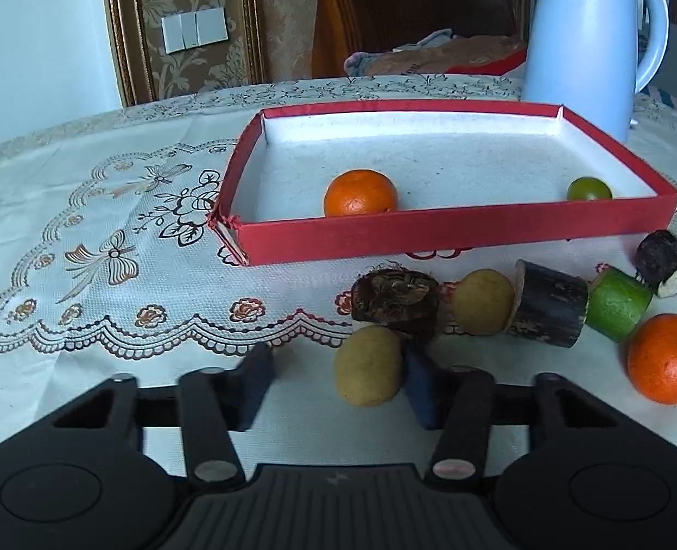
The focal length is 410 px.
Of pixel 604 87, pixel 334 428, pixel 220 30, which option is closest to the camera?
pixel 334 428

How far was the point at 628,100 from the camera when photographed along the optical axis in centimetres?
36.1

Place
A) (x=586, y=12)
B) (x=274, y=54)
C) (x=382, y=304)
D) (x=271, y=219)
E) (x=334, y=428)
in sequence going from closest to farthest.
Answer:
(x=334, y=428)
(x=382, y=304)
(x=271, y=219)
(x=586, y=12)
(x=274, y=54)

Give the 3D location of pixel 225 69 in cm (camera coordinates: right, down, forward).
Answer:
(-29.0, -52.1, 91.3)

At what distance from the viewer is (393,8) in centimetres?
120.0

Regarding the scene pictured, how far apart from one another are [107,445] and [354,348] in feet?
0.327

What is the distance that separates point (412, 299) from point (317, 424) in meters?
0.065

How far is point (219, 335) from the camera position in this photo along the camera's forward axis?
0.185m

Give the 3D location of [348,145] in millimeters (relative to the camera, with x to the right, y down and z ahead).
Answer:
(9, -115, 350)

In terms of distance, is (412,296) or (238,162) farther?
(238,162)

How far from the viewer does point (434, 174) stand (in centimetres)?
30.5

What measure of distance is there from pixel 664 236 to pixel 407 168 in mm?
201

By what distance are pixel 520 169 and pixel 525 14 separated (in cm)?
337.3

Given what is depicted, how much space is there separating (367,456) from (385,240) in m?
0.118

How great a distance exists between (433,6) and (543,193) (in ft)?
5.049

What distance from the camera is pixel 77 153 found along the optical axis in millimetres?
409

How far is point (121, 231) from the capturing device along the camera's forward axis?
26.0 centimetres

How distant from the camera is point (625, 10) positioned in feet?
0.956

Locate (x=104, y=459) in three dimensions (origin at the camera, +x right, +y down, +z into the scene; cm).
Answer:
(-4.1, 3.3, 5.8)

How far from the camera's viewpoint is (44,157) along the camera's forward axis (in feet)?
1.376

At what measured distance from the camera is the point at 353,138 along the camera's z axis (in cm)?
36.3

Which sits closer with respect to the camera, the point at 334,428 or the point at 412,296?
the point at 334,428

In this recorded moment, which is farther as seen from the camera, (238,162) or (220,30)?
(220,30)
